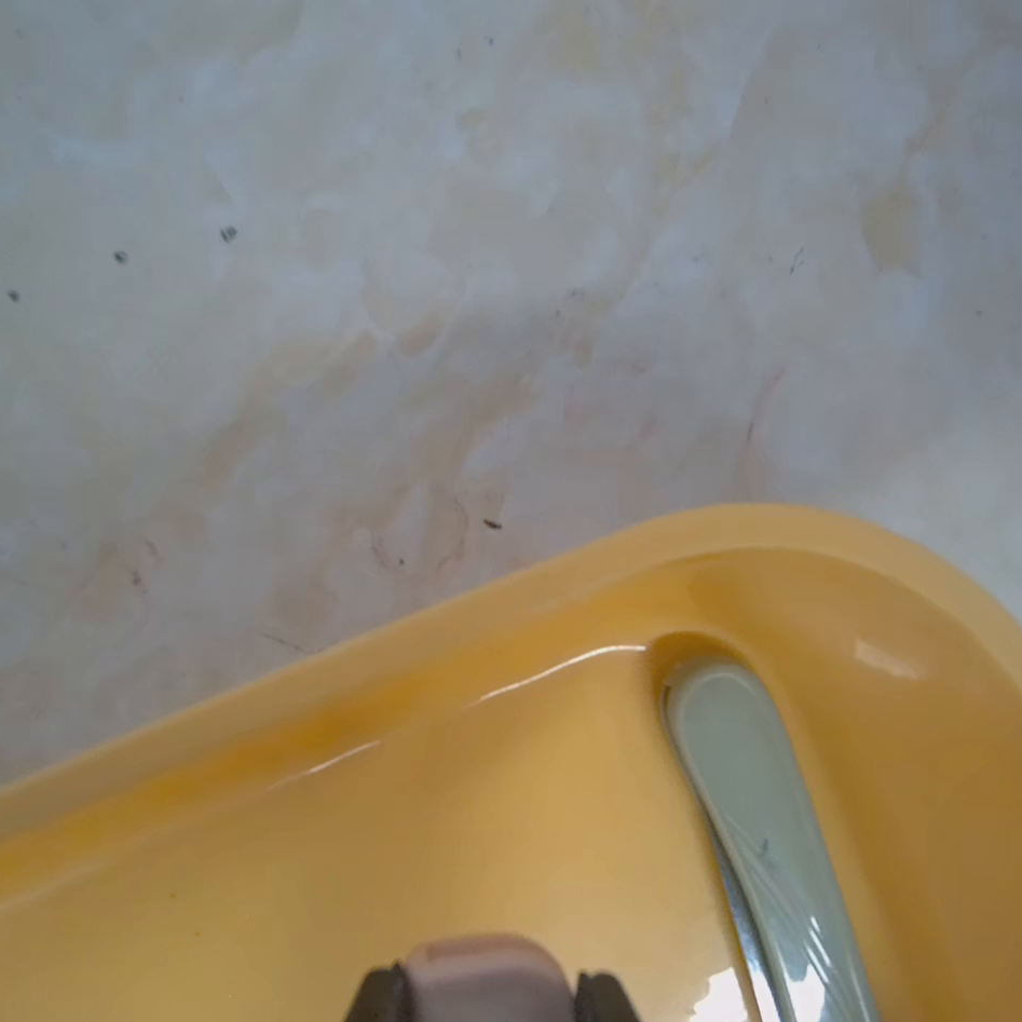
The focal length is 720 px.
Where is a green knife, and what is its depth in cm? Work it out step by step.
Location: (782, 882)
Endpoints: (736, 923), (839, 889)
Span in pixels = sqrt((839 - 736)**2 + (923 - 889)**2) = 108 px
True span ~ 2.0 cm
Distance from the camera = focal length * true span / span in pixels = 720 * 2.0 / 108 = 13.3 cm
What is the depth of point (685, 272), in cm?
15.1
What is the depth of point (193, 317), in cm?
14.3
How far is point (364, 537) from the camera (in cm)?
14.3
